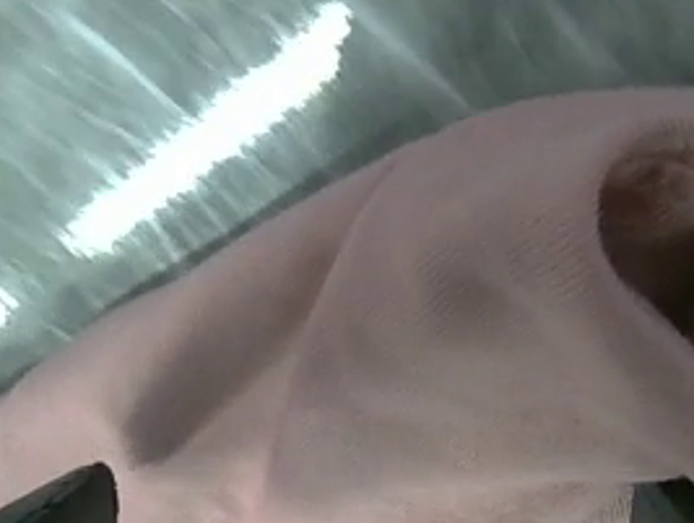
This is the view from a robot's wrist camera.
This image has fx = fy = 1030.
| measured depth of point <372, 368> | 13.1 cm |
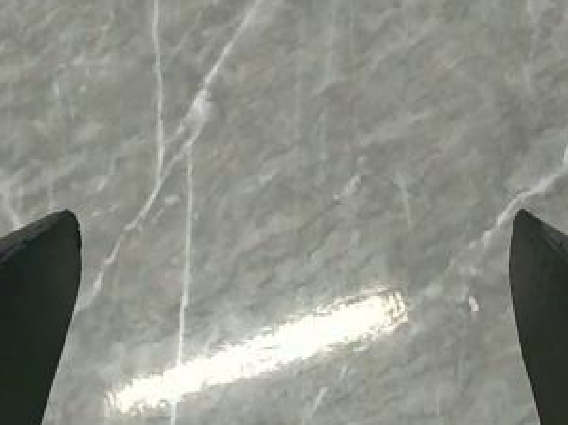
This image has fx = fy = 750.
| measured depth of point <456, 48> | 36.7 cm |
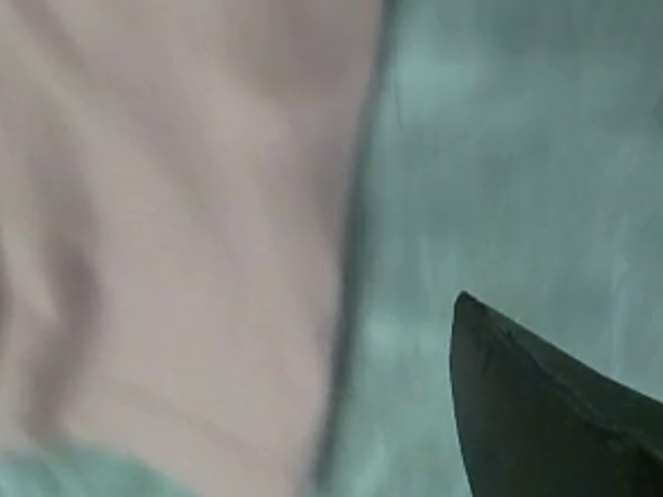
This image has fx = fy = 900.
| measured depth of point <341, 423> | 25.3 cm |
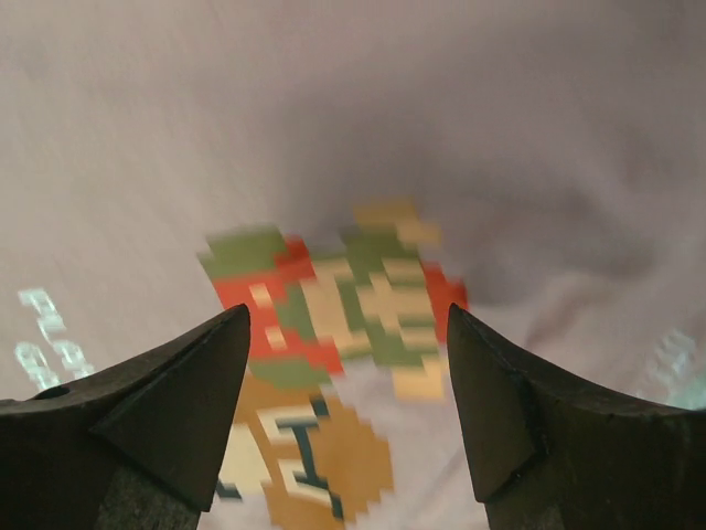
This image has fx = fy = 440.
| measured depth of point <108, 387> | 7.9 cm |
